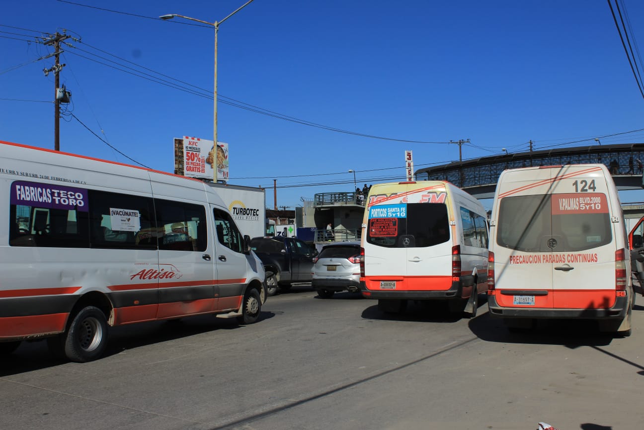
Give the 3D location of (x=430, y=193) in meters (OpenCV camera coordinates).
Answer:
(2.15, -0.42, 10.98)

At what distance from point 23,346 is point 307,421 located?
5.93 m

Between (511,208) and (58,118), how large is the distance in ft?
80.7

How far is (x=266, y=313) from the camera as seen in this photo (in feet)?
41.5

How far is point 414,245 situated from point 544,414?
19.2 ft

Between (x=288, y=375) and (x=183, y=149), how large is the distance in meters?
42.8

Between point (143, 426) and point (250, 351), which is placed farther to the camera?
point (250, 351)

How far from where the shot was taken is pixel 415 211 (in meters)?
11.0

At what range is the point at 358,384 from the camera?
6.25 meters

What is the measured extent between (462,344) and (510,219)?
2.13m

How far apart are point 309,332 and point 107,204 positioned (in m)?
4.18

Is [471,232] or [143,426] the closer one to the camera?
[143,426]

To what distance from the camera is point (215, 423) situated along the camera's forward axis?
15.8 feet

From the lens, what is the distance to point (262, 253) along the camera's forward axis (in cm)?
1766

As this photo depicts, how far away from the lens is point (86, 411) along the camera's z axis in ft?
16.9

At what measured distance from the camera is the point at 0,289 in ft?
20.2

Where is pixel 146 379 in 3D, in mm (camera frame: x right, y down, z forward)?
(-2041, 1914, 6438)

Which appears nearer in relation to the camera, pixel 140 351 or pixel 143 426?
pixel 143 426

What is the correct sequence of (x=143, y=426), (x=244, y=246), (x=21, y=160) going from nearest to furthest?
(x=143, y=426)
(x=21, y=160)
(x=244, y=246)

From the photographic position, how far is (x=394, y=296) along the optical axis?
1085cm

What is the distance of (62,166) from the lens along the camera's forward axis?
712cm

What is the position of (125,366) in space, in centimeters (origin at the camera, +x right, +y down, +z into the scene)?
(-255, 196, 719)

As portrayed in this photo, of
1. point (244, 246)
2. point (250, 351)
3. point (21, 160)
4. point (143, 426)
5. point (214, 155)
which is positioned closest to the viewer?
point (143, 426)
